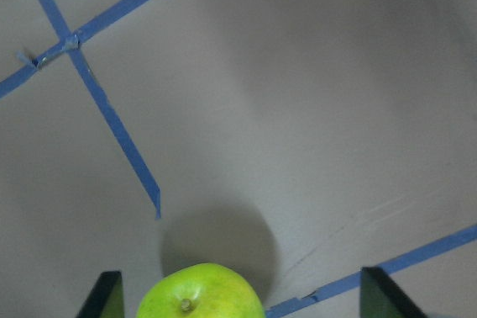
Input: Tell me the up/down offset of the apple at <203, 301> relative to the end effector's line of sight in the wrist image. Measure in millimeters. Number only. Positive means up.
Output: -47
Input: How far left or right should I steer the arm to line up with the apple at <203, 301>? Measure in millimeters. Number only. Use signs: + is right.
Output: -16
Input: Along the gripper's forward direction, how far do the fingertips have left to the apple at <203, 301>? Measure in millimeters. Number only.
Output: 66
